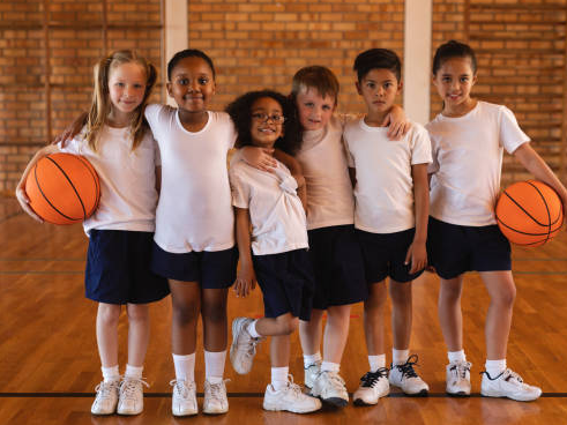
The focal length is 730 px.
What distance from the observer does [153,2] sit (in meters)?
8.30

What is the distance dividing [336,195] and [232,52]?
6.14 meters

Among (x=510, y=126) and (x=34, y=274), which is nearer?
(x=510, y=126)

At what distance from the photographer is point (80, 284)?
14.7ft

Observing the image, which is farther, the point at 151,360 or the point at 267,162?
the point at 151,360

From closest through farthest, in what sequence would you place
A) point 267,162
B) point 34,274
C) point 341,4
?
point 267,162 → point 34,274 → point 341,4

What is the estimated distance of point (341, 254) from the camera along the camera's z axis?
2.55 metres

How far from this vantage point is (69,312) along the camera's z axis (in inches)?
152

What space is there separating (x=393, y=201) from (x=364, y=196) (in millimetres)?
102

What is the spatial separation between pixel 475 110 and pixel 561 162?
627 centimetres

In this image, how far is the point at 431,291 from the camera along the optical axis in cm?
434

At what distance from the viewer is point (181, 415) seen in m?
2.49

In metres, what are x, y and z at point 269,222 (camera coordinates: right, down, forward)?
(-0.05, 0.03, 2.45)

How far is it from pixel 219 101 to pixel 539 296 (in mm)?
5191

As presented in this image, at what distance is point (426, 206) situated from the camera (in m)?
2.55

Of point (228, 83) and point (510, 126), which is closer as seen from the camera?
point (510, 126)

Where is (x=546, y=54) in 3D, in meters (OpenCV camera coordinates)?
(3.04, -1.82, 8.33)

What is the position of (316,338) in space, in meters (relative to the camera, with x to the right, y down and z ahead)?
(0.13, 0.48, 2.75)

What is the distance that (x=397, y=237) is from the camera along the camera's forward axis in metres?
2.59

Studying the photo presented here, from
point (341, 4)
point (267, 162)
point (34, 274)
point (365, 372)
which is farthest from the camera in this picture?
point (341, 4)

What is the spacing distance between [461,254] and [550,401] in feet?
2.01

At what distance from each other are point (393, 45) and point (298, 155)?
6.13 metres

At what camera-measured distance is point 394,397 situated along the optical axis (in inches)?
105
